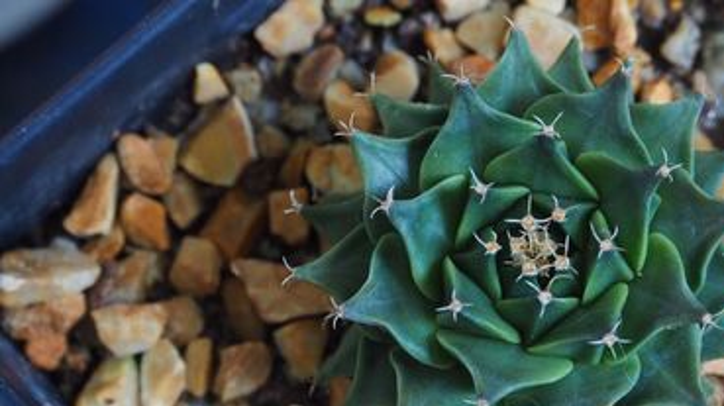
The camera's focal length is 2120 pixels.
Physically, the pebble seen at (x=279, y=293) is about 1.4cm in length.
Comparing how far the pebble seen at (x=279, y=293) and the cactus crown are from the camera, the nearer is the cactus crown.
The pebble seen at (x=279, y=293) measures 0.8cm across.
